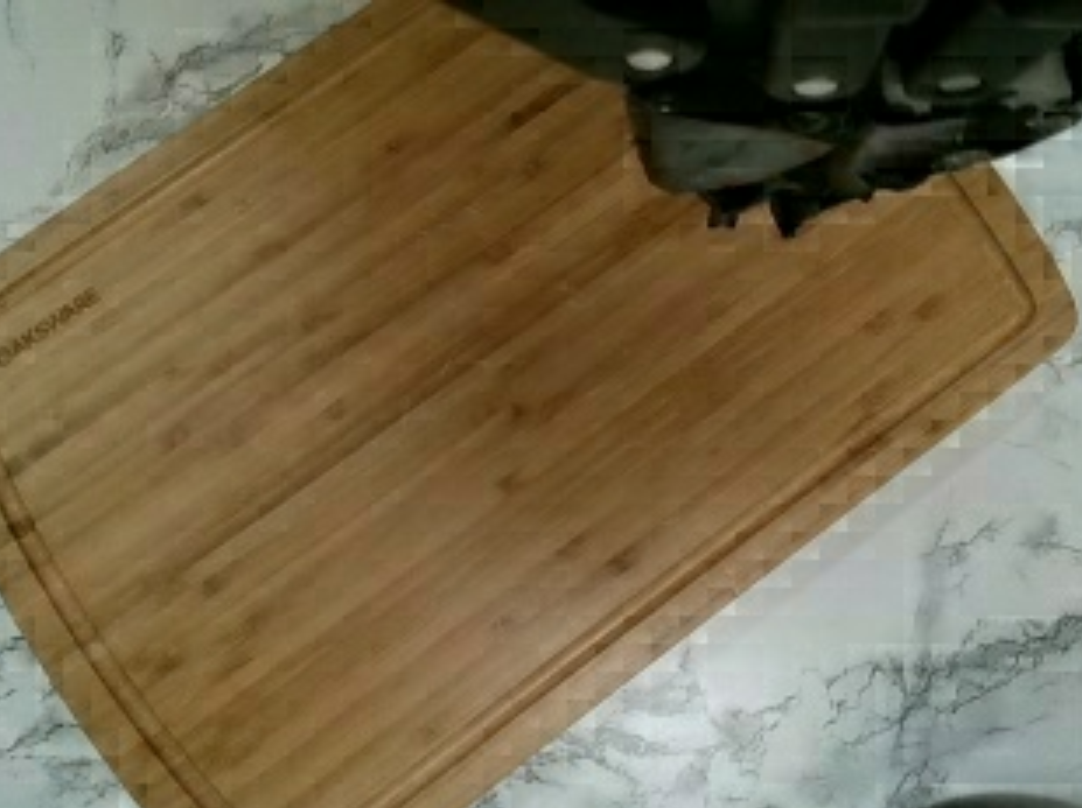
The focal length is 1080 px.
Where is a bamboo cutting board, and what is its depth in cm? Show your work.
Location: (477, 456)
Edges: (276, 70), (672, 643)
Apparent span = √((672 − 276)² + (643 − 70)²) = 697 px
True span ≈ 29.3 cm
Distance = focal length × true span ÷ apparent span = 1080 × 29.3 ÷ 697 = 45.4 cm
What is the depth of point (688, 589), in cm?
41.7
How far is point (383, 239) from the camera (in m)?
0.45
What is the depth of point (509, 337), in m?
0.44
